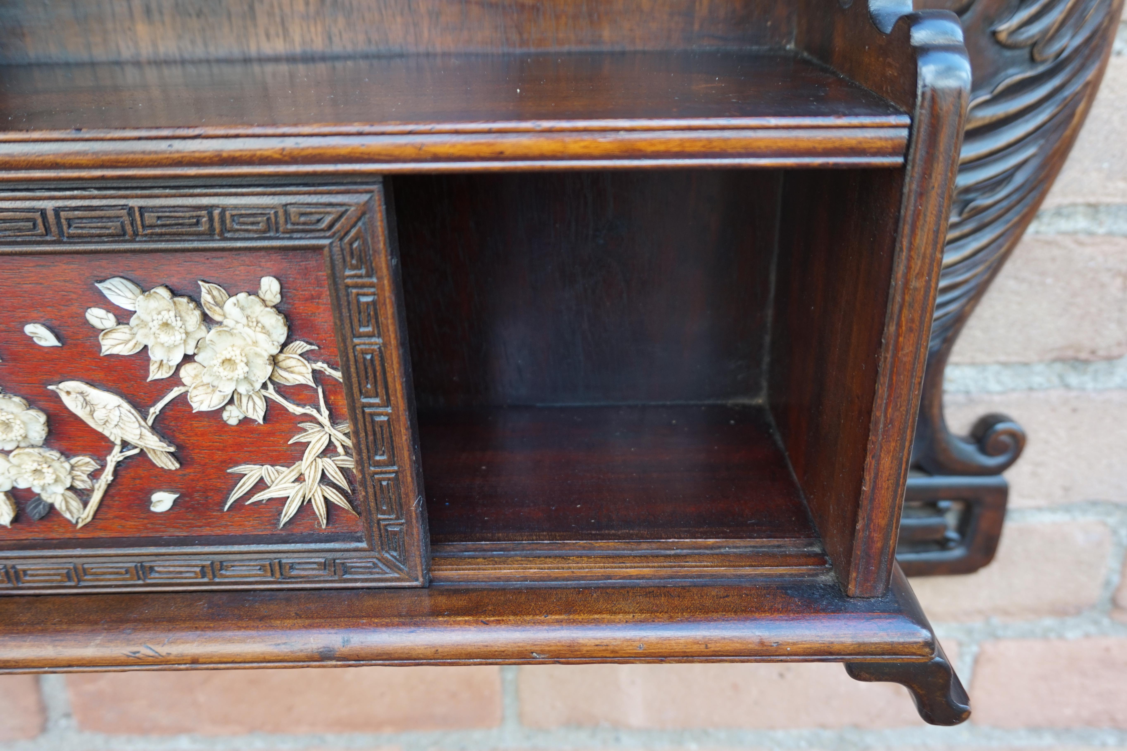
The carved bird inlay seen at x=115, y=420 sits 37 cm from the camera.
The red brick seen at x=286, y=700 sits 59 cm from the camera.
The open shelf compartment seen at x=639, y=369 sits 50 cm from the camera.
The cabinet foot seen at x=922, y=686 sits 40 cm from the camera.
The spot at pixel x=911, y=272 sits 33 cm from the camera.
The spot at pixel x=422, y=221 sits 47 cm from the camera.
